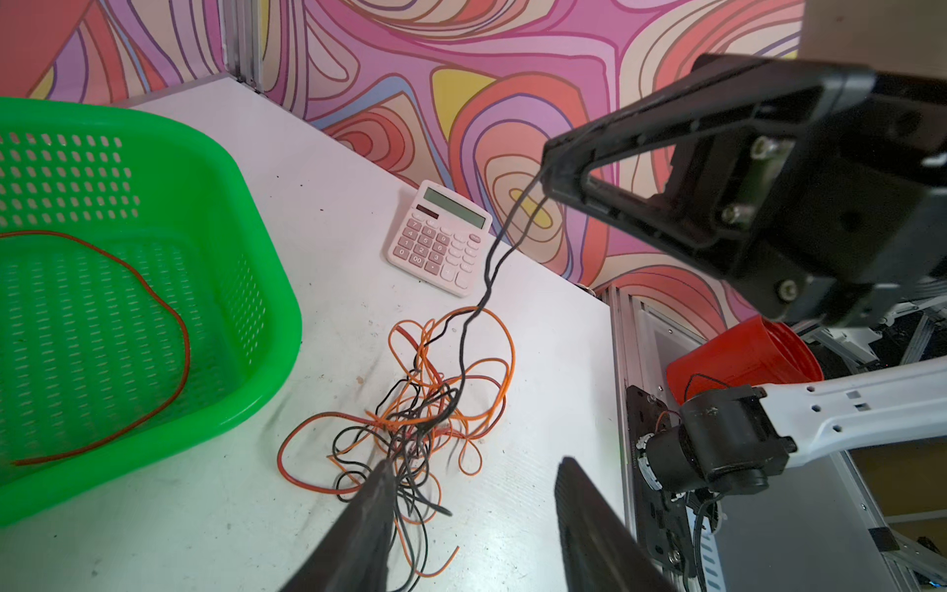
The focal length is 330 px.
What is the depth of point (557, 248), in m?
0.62
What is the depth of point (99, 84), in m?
0.39
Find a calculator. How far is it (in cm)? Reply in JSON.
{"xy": [439, 247], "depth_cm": 45.4}
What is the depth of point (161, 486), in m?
0.22
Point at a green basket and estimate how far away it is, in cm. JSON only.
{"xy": [116, 177], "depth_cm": 27.7}
